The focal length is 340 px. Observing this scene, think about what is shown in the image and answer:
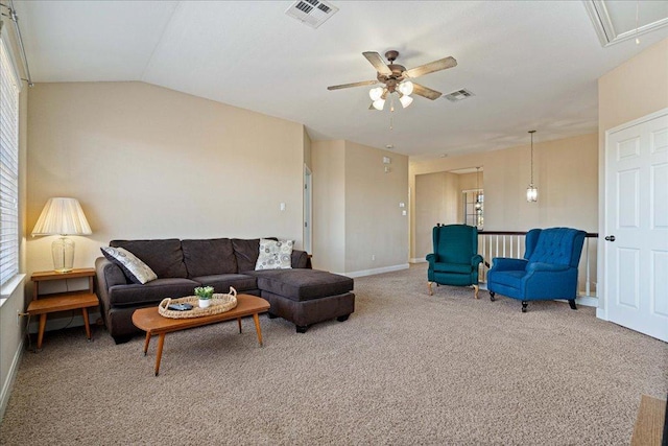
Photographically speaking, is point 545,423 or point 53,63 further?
point 53,63

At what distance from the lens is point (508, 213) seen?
749 cm

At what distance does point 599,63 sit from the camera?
138 inches

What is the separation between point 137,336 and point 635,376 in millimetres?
4010

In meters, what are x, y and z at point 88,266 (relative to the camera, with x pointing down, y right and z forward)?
(0.48, -2.67, 3.70)

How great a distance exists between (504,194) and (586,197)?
4.98ft

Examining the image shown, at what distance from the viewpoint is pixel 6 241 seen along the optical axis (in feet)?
7.86

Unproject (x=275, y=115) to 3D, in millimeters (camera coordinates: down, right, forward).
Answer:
(-1646, -903, 5207)

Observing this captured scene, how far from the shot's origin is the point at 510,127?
5.89m

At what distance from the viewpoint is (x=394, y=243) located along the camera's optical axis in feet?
25.6

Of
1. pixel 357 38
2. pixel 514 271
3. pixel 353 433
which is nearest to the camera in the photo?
pixel 353 433

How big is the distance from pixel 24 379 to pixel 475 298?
487 cm

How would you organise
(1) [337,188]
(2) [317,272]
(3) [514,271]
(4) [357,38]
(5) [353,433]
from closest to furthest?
(5) [353,433]
(4) [357,38]
(2) [317,272]
(3) [514,271]
(1) [337,188]

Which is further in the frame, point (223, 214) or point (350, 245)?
point (350, 245)

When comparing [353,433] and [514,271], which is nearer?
[353,433]

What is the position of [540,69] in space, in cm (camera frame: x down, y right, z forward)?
(-164, 221, 364)

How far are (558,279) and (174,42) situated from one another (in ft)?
16.4

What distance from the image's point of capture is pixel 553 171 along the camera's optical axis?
6797mm

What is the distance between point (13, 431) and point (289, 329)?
206 centimetres

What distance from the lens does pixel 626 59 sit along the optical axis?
3422 mm

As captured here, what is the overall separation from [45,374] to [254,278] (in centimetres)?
196

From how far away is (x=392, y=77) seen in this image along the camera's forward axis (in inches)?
124

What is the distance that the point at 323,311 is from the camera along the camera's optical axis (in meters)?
3.46
